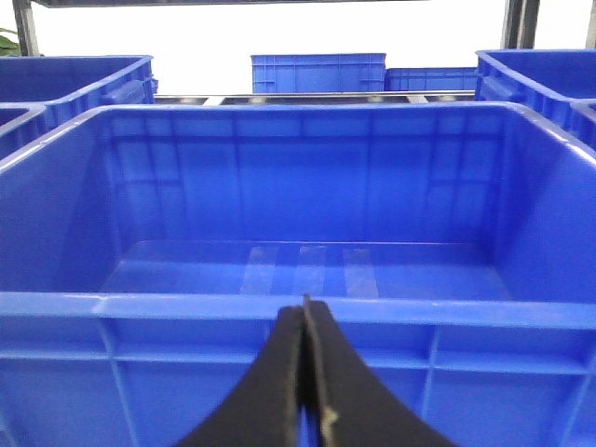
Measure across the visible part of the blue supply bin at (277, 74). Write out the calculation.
Actual size ~ 41.2 cm
Opposite edges: (253, 74), (385, 72)
Size in pixels = sqrt((385 - 253)**2 + (74 - 72)**2) = 132 px
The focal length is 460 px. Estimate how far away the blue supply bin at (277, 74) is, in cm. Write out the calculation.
Depth = focal length * actual size / size in pixels = 460 * 41.2 / 132 = 143.6 cm
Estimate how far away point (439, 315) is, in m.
0.18
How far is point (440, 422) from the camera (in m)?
0.21
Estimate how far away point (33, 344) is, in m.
0.20
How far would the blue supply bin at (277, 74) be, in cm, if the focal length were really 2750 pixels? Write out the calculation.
Depth = focal length * actual size / size in pixels = 2750 * 41.2 / 132 = 858.3 cm
